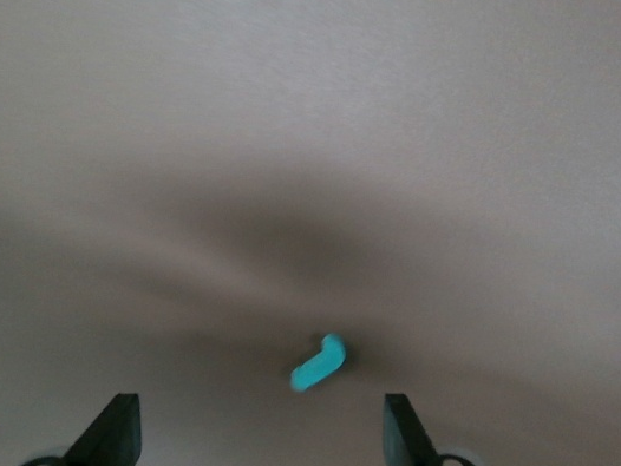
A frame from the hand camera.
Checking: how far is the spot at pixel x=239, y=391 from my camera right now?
I'd say 248 mm.
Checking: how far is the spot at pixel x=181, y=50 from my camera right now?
I'd say 205 mm.
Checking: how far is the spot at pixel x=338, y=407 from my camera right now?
I'd say 252 mm.
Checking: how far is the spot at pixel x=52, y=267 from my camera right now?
I'd say 228 mm.
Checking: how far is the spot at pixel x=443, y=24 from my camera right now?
I'd say 206 mm.
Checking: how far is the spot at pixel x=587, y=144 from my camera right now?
I'd say 221 mm.
